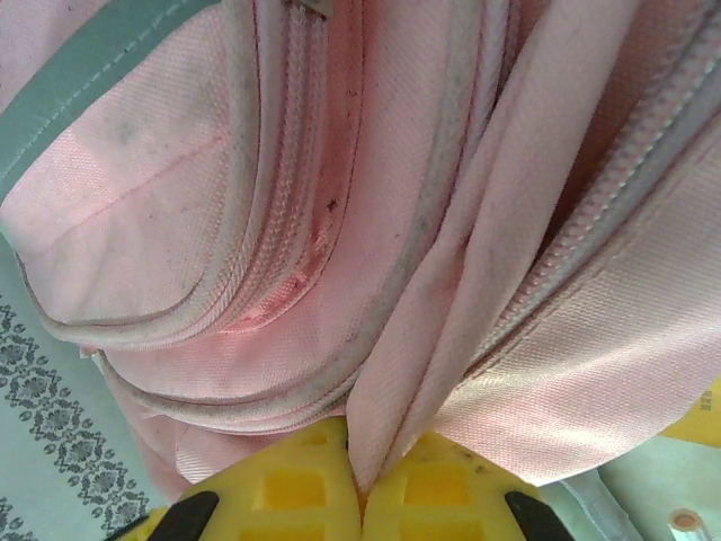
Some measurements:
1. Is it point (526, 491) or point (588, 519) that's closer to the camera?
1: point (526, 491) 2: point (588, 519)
1
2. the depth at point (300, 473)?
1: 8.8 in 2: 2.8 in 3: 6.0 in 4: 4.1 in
2
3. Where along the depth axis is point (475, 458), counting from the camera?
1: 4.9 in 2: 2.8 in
2
